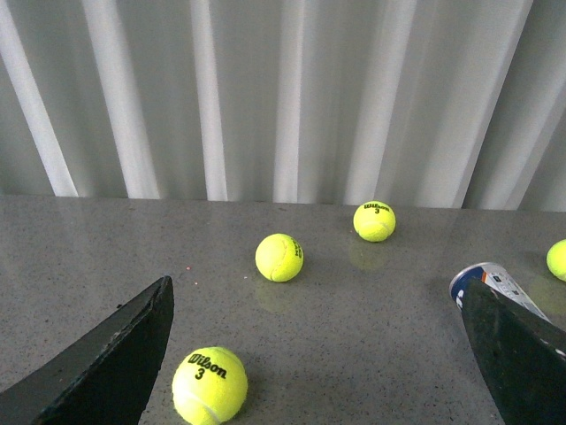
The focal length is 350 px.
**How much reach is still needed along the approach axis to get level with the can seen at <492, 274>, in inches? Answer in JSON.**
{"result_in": 9.3}

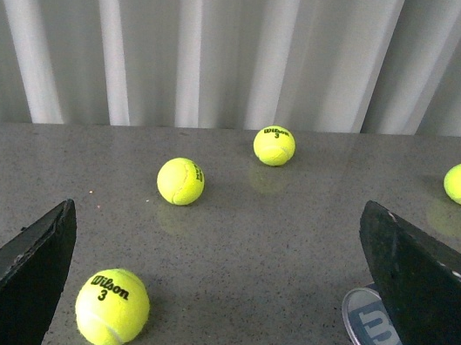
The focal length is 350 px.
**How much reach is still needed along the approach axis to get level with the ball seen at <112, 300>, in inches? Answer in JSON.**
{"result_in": 4.8}

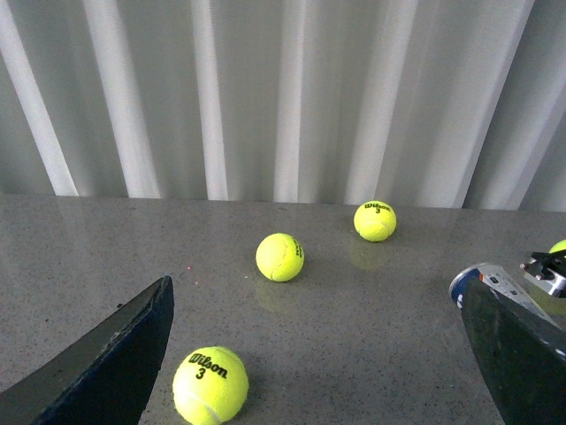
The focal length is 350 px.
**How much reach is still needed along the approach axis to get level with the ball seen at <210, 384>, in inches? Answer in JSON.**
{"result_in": 4.5}

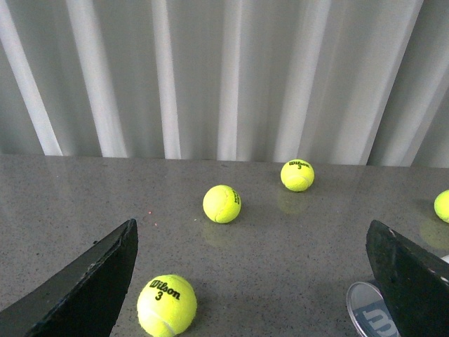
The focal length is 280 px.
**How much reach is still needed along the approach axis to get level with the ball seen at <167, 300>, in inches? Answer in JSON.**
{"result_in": 4.7}

